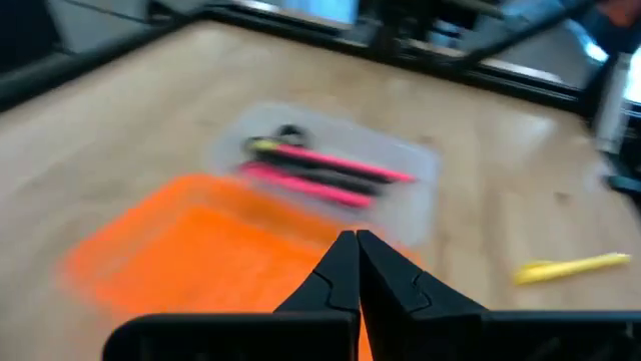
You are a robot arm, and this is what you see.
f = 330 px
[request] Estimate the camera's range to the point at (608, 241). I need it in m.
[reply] 0.349
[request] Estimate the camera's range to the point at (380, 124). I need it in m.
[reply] 0.457
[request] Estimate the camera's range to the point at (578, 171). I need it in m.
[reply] 0.441
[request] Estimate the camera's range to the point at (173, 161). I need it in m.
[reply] 0.345
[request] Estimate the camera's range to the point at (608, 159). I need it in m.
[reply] 0.475
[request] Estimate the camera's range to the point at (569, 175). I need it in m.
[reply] 0.430
